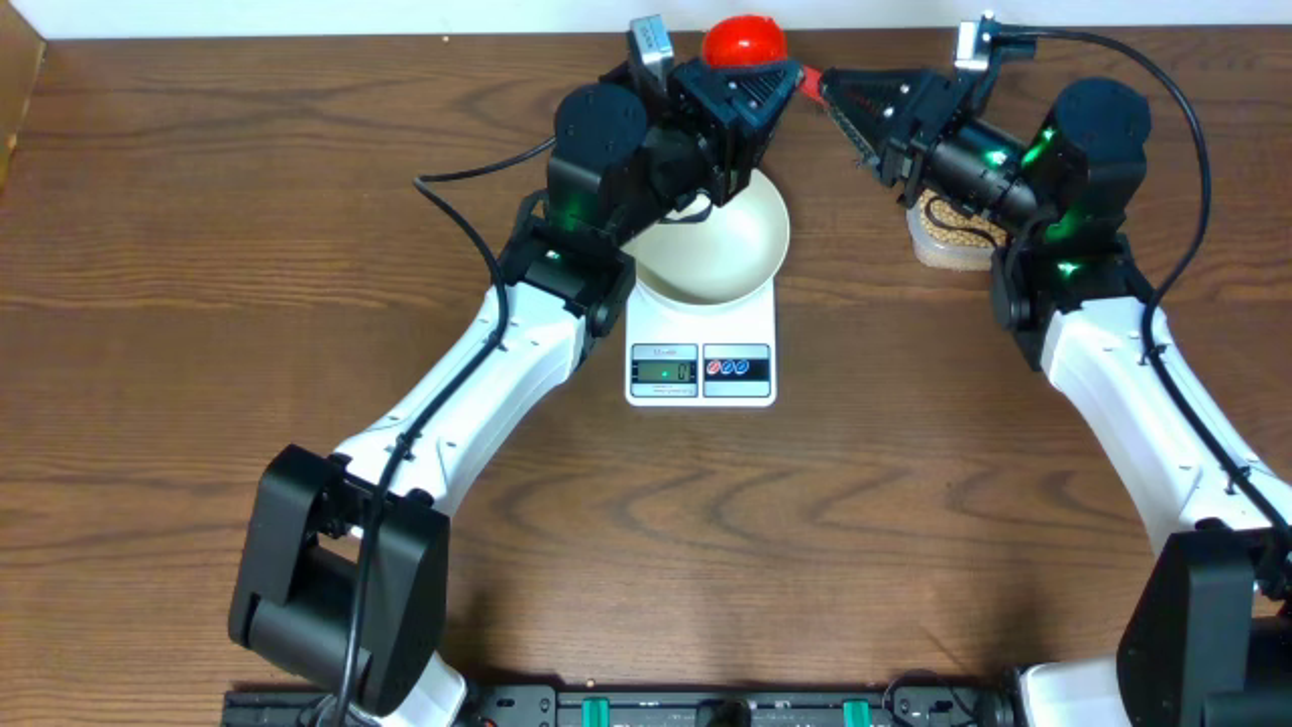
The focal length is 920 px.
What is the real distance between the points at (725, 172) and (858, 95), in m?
0.127
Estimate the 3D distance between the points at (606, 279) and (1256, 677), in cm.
40.6
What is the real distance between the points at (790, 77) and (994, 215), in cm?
17.5
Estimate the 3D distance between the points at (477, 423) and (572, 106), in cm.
20.3
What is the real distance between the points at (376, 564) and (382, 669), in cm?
5.5
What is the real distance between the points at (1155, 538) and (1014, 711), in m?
0.271
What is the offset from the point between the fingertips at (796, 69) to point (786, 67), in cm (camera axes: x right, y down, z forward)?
-0.9, 0.1, -0.8
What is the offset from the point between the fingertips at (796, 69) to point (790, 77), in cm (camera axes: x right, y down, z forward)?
-0.6, 1.0, -1.2
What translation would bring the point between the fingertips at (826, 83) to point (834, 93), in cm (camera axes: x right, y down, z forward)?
0.3, 1.2, -1.6
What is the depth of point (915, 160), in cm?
63.1
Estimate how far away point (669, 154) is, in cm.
62.6
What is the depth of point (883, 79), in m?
0.663
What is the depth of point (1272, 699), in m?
0.435
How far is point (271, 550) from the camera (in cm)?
44.7
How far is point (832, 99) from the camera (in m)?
0.673
